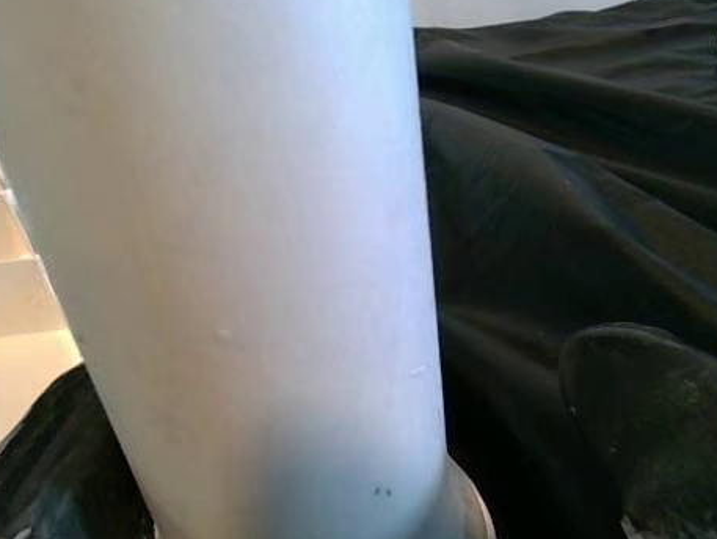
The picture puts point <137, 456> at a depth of 6.6 cm.
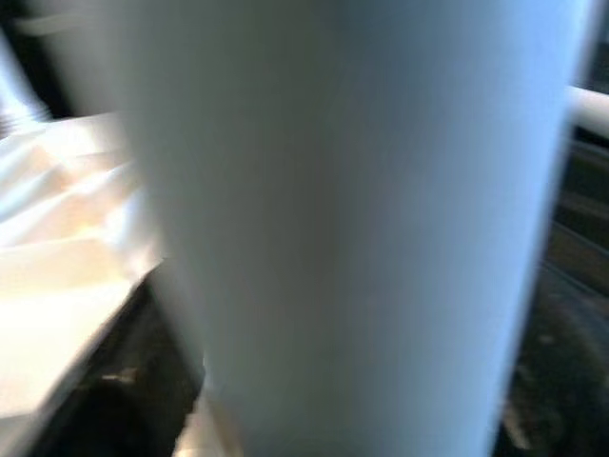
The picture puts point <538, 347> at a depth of 6.1 cm.
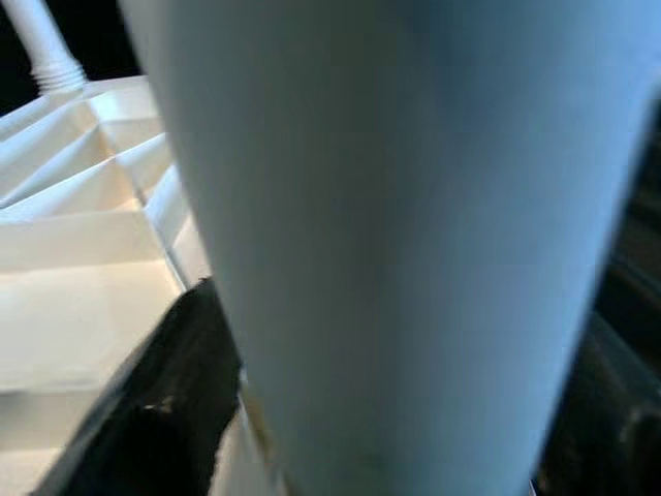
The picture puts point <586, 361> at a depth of 6.4 cm.
